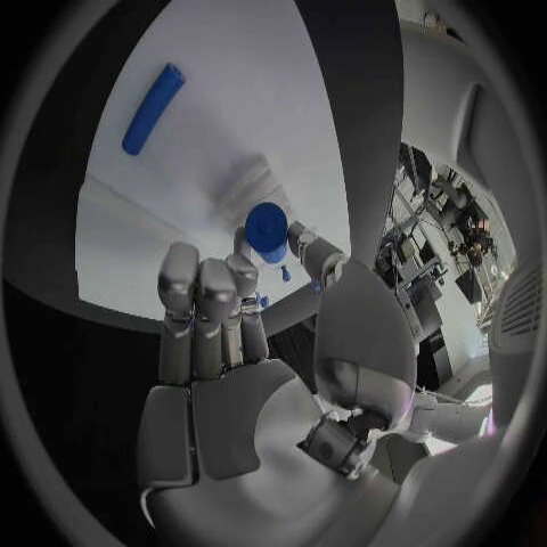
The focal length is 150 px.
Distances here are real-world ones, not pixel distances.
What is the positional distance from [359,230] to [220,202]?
23.3 cm

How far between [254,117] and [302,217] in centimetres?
10.6

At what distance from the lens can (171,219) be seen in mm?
125

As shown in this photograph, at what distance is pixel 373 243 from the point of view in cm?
29.7

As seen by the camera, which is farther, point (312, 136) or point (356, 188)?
point (356, 188)

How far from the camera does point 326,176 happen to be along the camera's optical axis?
0.14 meters

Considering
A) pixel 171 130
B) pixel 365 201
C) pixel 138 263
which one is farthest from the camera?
pixel 365 201

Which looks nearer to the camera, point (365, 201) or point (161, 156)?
point (161, 156)

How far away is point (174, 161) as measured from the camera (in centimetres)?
9.0

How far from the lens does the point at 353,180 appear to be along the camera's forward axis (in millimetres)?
153

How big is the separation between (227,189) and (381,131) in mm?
162

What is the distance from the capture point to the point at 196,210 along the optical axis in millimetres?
128

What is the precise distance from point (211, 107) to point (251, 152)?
4.1cm

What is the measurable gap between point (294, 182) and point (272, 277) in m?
0.15

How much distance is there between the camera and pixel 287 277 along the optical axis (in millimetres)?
233

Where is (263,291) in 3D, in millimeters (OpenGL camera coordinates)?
(-11, -29, -299)

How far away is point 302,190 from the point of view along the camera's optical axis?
14.5cm

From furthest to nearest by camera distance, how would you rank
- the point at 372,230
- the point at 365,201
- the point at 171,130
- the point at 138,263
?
the point at 372,230 → the point at 365,201 → the point at 138,263 → the point at 171,130

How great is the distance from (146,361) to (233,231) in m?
0.42

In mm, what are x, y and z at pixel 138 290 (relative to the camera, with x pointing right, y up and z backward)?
(-200, -21, -182)

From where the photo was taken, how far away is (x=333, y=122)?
0.10 metres

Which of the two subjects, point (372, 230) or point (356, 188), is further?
point (372, 230)

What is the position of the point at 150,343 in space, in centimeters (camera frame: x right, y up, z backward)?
(-34.3, -16.4, -34.6)
